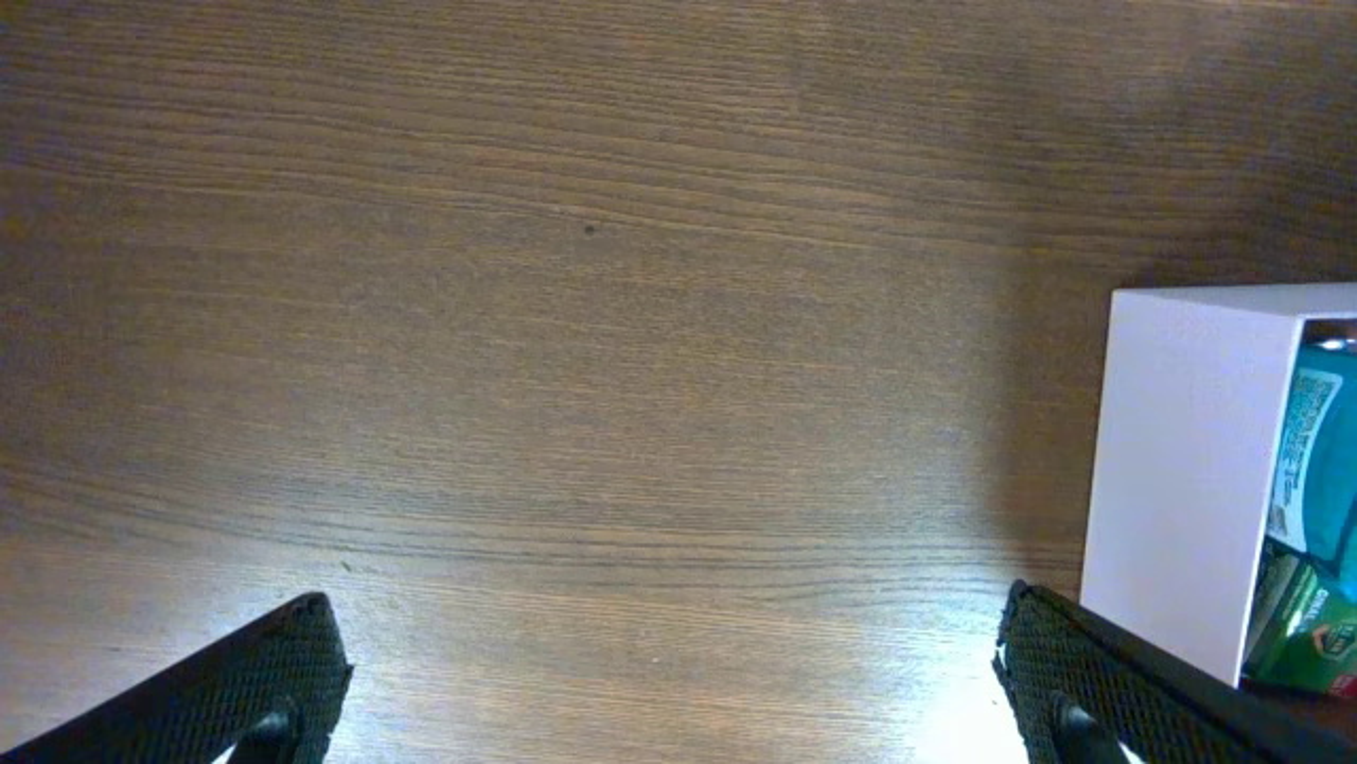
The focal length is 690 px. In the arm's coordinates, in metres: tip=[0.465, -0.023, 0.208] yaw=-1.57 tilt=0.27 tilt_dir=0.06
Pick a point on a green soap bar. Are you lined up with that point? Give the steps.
Green soap bar: at (1302, 622)
Spot straight below the gripper: (688, 368)
Offset right in the picture ~ 0.268 m
Offset up in the picture ~ -0.104 m
Picture right, in the arm's axes = (cos(yaw), sin(yaw)) = (cos(-1.57), sin(-1.57)) = (0.001, -1.000)
Picture up, in the arm's axes = (-sin(yaw), cos(yaw)) = (1.000, 0.001)
Move = offset right * picture right + offset up * picture up = 0.268 * (0.001, -1.000) + (-0.104) * (1.000, 0.001) = (-0.104, -0.268) m
Goal = tip + move = (0.465, -0.023) + (-0.104, -0.268) = (0.361, -0.291) m
Length of the move = sqrt((-0.104)**2 + (-0.268)**2) = 0.287 m
Lined up (within 0.02 m)? 0.287 >= 0.02, so no
